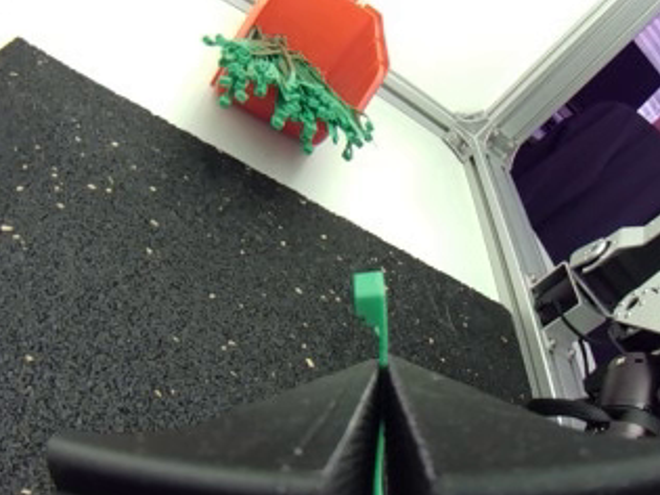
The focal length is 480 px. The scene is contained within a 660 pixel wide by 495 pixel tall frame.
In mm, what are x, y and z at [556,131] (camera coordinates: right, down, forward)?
(528, -276, 1004)

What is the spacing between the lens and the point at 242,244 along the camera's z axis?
13.67 inches

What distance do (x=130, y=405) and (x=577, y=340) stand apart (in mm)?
518

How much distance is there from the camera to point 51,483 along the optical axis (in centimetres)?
17.6

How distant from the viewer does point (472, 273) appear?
21.65 inches

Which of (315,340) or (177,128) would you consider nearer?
(315,340)

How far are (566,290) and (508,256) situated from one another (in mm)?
110

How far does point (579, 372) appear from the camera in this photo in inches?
19.10

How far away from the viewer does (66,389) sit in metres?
0.209

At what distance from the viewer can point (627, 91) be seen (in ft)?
5.283

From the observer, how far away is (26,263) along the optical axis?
234 mm

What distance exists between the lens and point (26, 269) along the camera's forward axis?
23.2 centimetres

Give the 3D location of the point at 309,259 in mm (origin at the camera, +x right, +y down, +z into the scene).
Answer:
(-17, 9, 381)

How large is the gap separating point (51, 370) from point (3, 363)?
2.7cm

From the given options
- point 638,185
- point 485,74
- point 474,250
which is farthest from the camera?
point 638,185

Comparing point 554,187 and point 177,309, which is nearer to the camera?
point 177,309

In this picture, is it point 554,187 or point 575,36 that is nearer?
point 575,36

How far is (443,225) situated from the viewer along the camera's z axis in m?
0.581

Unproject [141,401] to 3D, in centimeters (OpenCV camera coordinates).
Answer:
(-10.3, 8.2, 23.2)

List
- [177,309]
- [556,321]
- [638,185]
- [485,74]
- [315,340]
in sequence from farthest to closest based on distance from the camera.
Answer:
[638,185] → [485,74] → [556,321] → [315,340] → [177,309]

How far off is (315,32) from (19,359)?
0.521 metres

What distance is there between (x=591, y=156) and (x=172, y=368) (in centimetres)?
96.1

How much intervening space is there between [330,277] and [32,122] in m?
0.262
